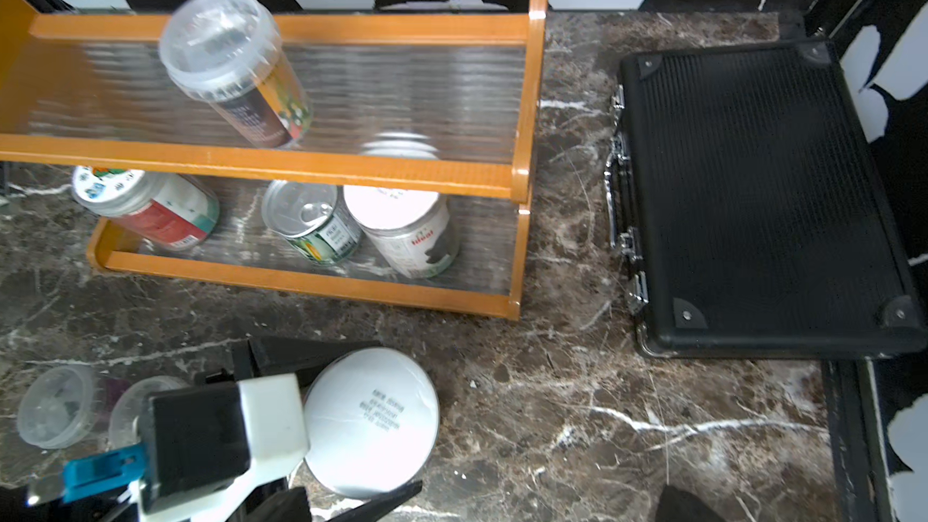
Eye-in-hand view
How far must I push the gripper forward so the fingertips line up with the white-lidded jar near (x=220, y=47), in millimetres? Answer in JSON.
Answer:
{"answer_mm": 199}
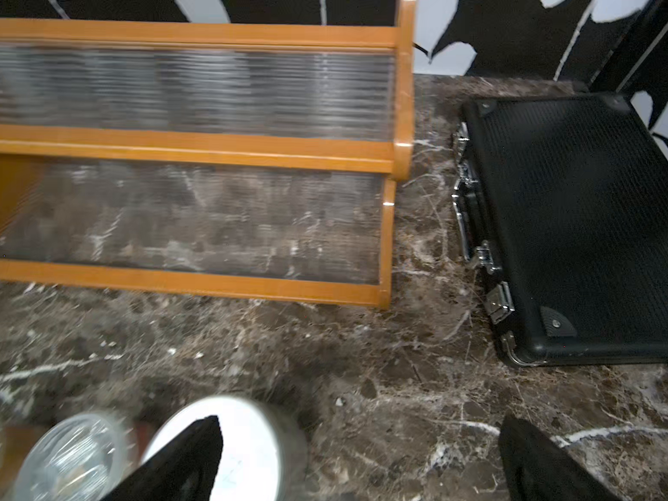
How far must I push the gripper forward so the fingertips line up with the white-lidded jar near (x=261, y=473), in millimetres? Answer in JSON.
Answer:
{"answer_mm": 36}
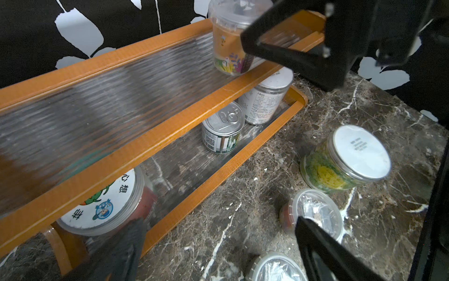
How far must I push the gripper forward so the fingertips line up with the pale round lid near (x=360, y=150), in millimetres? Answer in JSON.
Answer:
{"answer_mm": 137}
